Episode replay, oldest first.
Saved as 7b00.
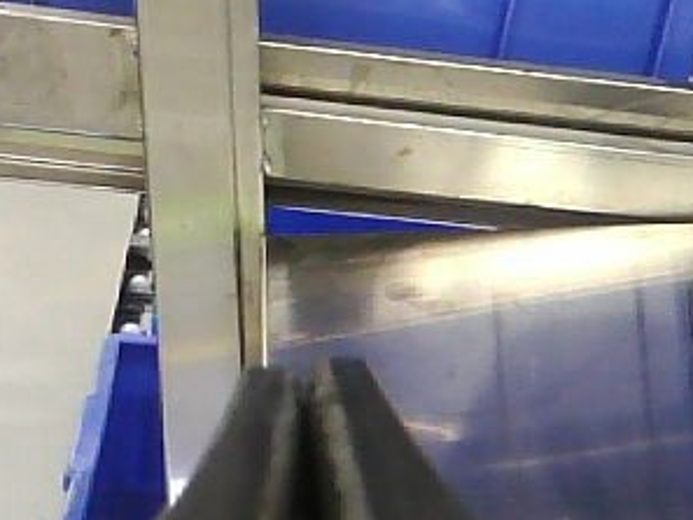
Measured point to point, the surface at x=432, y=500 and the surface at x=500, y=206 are 58.0 cm apart.
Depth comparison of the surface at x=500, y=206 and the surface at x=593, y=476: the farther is the surface at x=500, y=206.
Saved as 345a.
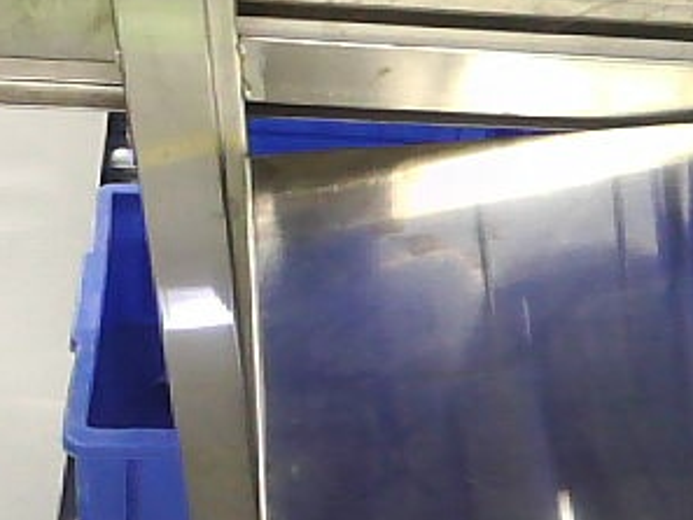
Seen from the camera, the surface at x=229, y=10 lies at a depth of 58.7 cm.
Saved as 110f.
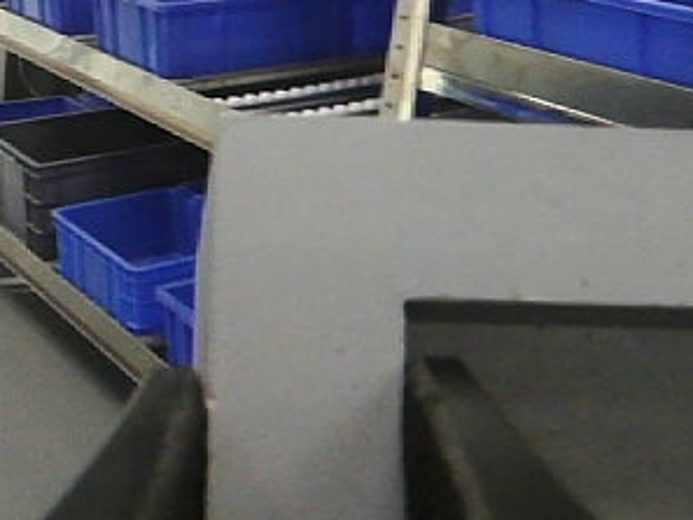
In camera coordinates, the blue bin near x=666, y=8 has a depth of 141.7 cm.
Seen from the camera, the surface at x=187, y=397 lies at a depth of 10.8 cm.
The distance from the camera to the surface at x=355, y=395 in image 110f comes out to 10.9 cm.
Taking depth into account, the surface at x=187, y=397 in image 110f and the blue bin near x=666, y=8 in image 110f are 140.9 cm apart.
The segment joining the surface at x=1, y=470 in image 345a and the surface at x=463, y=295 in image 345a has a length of 113.8 cm.
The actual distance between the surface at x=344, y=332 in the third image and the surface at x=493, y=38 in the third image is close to 163.9 cm.
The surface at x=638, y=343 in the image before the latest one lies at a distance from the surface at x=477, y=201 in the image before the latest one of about 12.8 cm.
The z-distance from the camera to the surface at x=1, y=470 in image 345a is 152.5 cm.
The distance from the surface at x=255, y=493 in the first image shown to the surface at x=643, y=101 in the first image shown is 63.0 cm.
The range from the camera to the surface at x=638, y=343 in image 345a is 50.7 cm.
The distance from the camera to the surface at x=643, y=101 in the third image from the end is 68.4 cm.
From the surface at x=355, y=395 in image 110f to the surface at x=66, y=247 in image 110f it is 254.8 cm.
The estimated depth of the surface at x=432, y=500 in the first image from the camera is 9.3 cm.
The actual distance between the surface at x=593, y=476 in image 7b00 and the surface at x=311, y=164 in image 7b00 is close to 27.1 cm.
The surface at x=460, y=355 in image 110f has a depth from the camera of 12.8 cm.
